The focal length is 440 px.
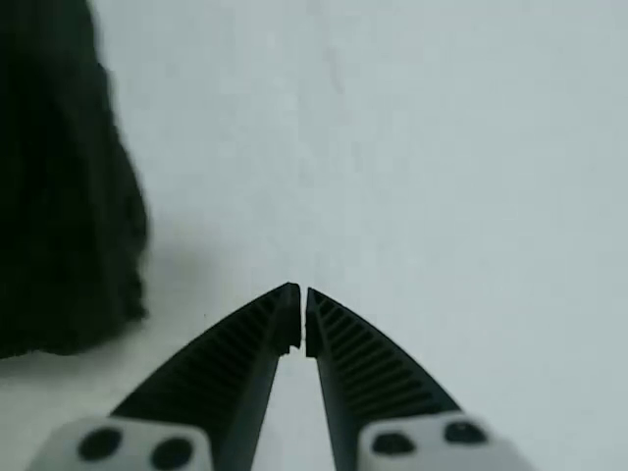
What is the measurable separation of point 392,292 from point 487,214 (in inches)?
2.03

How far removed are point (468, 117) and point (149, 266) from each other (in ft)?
0.475

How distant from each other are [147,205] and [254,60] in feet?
0.242

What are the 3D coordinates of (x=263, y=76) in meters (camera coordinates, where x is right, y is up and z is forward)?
(-0.025, 0.066, 0.182)

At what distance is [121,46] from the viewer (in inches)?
7.08

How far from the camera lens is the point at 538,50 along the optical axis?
0.187m

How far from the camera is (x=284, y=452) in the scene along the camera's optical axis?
18.0 centimetres

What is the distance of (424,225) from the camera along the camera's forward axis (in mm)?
184

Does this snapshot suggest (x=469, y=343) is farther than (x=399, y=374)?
Yes

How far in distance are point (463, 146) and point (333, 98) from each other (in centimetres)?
5.8

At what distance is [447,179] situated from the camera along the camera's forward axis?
0.185m

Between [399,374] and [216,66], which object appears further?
[216,66]

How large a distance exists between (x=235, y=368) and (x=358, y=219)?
0.332 ft

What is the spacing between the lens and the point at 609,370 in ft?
0.614

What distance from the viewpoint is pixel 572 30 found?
0.190m

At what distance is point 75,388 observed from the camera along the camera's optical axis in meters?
0.178

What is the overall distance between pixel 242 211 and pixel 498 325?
0.116m

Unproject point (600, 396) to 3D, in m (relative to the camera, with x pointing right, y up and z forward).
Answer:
(0.116, -0.068, 0.187)

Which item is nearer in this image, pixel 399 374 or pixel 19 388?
pixel 399 374

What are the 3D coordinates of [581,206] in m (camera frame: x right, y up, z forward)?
(0.108, 0.012, 0.187)

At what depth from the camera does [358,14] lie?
0.601ft
